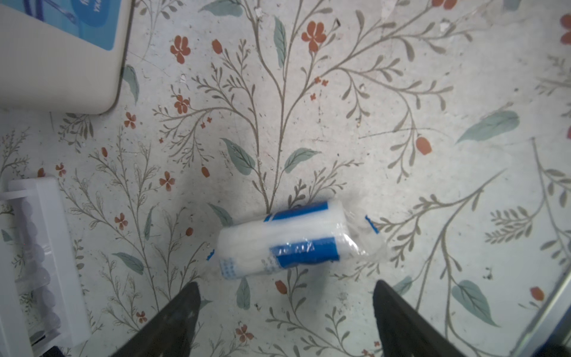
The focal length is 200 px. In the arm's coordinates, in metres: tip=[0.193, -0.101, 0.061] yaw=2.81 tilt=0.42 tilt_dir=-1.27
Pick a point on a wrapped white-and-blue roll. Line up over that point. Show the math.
Wrapped white-and-blue roll: pixel (278, 241)
Going straight down, the gripper lands at: (294, 266)
Error right in the picture ≈ -0.010 m
Error up in the picture ≈ 0.013 m
Picture right, in the arm's axes = (cos(yaw), sin(yaw)) = (cos(2.81), sin(2.81)) = (-0.946, 0.326)
Picture up, in the arm's axes = (-sin(yaw), cos(yaw)) = (-0.326, -0.946)
Move = error right × picture right + error up × picture up = -0.010 × (-0.946, 0.326) + 0.013 × (-0.326, -0.946) = (0.005, -0.016) m
Goal = tip + move = (0.193, -0.101) + (0.005, -0.016) = (0.198, -0.117) m
Length of the move = √(0.005² + (-0.016)²) = 0.017 m
Lined up to begin with (within 0.02 m)? 0.017 < 0.02, so yes
